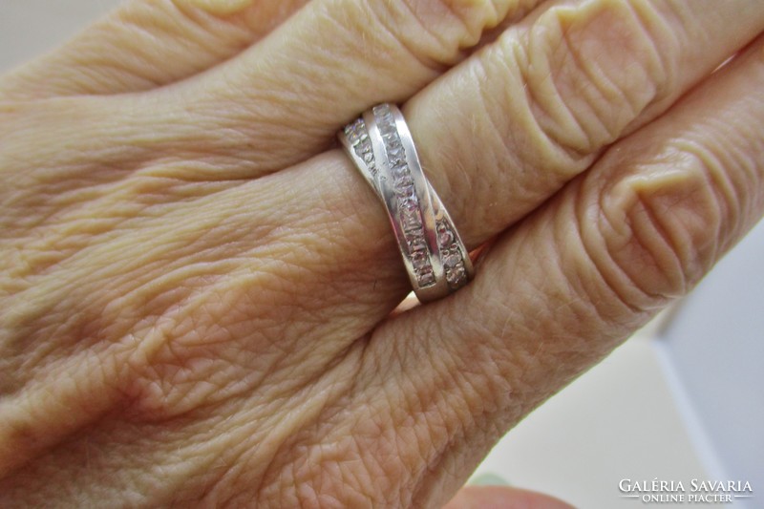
Whats the length of the silver ring
1) 1.4 inches
2) 0.7 inches
Answer: 2)
What distance separates the silver ring from the camera?
1) 3.2 inches
2) 5.7 inches
Answer: 1)
